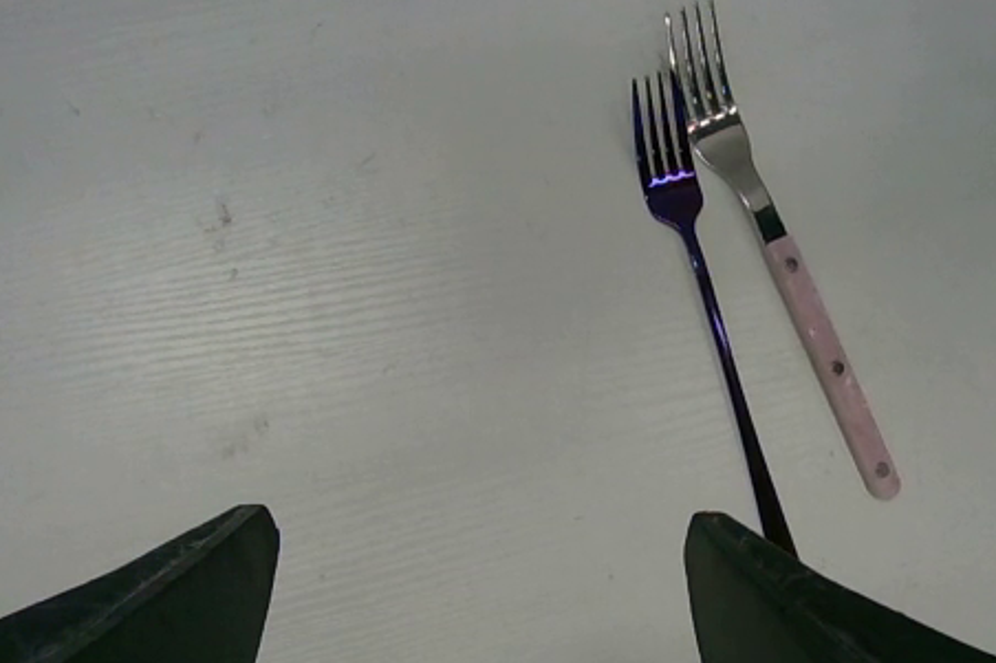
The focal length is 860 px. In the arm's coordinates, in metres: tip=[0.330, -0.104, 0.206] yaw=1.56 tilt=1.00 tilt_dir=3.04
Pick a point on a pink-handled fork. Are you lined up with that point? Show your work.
Pink-handled fork: at (796, 318)
Going straight down, the gripper lands at: (435, 527)
Gap right in the picture ≈ 0.146 m
Gap up in the picture ≈ 0.085 m
Picture right, in the arm's axes = (cos(yaw), sin(yaw)) = (cos(1.56), sin(1.56)) = (0.011, 1.000)
Picture up, in the arm's axes = (-sin(yaw), cos(yaw)) = (-1.000, 0.011)
Move = gap right * picture right + gap up * picture up = 0.146 * (0.011, 1.000) + 0.085 * (-1.000, 0.011) = (-0.083, 0.147) m
New position = tip + move = (0.330, -0.104) + (-0.083, 0.147) = (0.247, 0.043) m
Length of the move = sqrt((-0.083)^2 + 0.147^2) = 0.169 m
Lined up (within 0.02 m)? 0.169 >= 0.02, so no
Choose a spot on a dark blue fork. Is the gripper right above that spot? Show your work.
Dark blue fork: at (673, 199)
Going straight down, the gripper lands at: (435, 527)
Gap right in the picture ≈ 0.095 m
Gap up in the picture ≈ 0.132 m
Picture right, in the arm's axes = (cos(yaw), sin(yaw)) = (cos(1.56), sin(1.56)) = (0.011, 1.000)
Picture up, in the arm's axes = (-sin(yaw), cos(yaw)) = (-1.000, 0.011)
Move = gap right * picture right + gap up * picture up = 0.095 * (0.011, 1.000) + 0.132 * (-1.000, 0.011) = (-0.131, 0.096) m
New position = tip + move = (0.330, -0.104) + (-0.131, 0.096) = (0.199, -0.008) m
Length of the move = sqrt((-0.131)^2 + 0.096^2) = 0.162 m
Lined up (within 0.02 m)? 0.162 >= 0.02, so no
